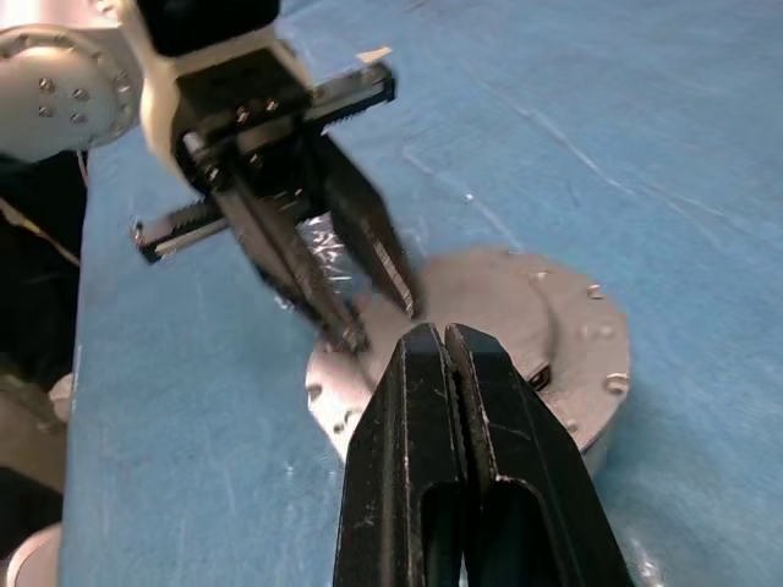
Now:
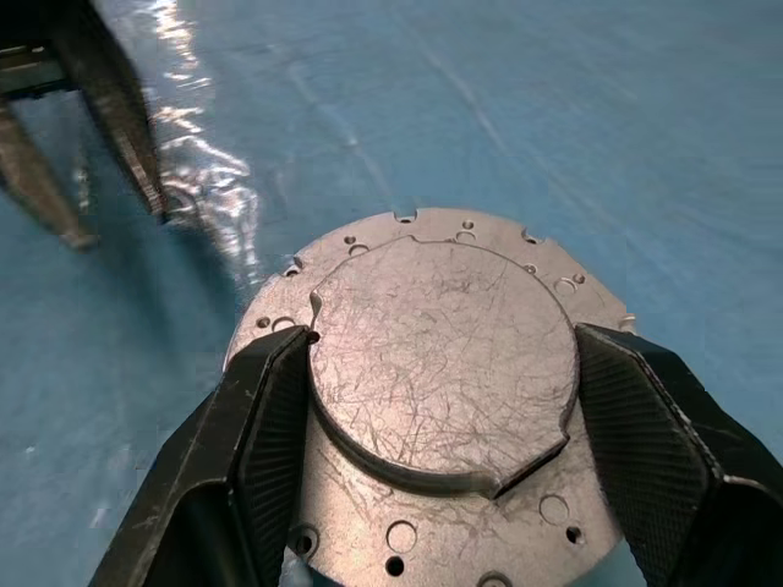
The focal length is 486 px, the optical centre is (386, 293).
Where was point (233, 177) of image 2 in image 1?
hidden
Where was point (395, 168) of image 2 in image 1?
[509, 210]
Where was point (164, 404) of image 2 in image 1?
hidden
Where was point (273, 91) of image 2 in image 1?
[395, 171]
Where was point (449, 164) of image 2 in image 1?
[555, 197]
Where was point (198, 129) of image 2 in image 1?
hidden
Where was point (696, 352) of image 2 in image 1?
out of view
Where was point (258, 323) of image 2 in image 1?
hidden
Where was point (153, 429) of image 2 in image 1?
hidden
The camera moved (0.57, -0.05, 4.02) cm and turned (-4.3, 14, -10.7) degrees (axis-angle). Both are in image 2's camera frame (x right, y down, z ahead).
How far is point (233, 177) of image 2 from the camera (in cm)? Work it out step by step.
Match in image 1: hidden, so can't triangulate
Depth ≈ 18.2 cm
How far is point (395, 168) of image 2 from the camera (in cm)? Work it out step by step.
Match in image 1: (509, 210)
Lens distortion: small
With the camera's turn undone = (509, 210) rotated by (4.3, -14, 10.7) degrees = (405, 189)
Disparity in y = 189 - 168 = 21 px
Pixels from centre = 189 - 293 = -104 px
Depth = (focal length × move down - pixels from centre × move ahead) / disparity = (486 × (-0.05) - (-104) × 4.02) / 21 = (-24.3 - (-418.08)) / 21 = 393.78 / 21 = 18.8 cm
